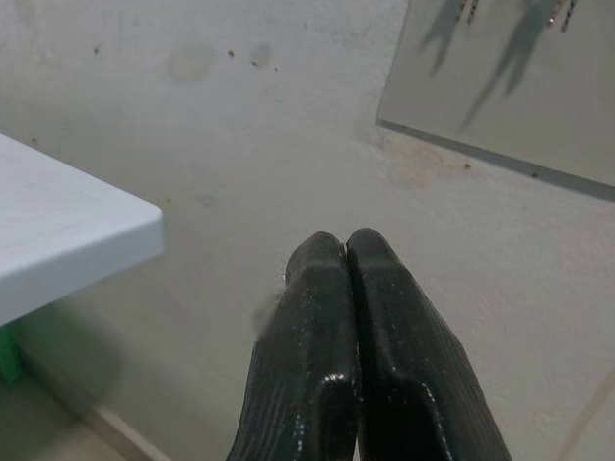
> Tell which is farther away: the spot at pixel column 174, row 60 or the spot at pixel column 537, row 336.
spot at pixel column 174, row 60
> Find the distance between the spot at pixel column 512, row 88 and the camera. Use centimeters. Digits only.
29.5
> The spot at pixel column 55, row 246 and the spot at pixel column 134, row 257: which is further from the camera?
spot at pixel column 134, row 257
